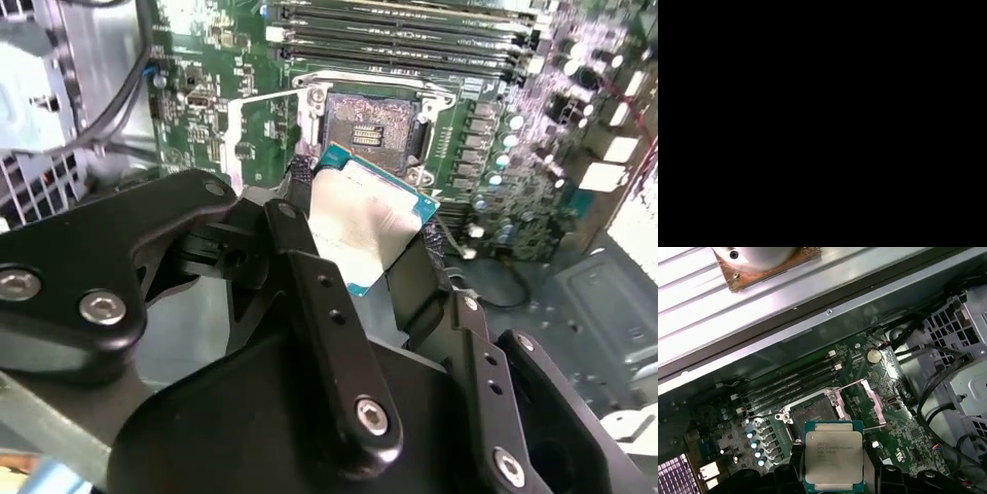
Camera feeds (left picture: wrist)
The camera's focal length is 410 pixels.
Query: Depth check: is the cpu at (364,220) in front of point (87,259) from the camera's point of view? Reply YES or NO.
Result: NO.
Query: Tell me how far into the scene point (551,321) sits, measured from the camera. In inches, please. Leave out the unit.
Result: 10.6
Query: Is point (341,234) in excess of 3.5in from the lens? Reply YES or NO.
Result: YES.
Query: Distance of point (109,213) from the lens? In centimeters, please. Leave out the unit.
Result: 7.8
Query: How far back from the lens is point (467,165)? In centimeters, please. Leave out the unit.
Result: 27.6
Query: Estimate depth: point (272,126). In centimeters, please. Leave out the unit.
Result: 27.0
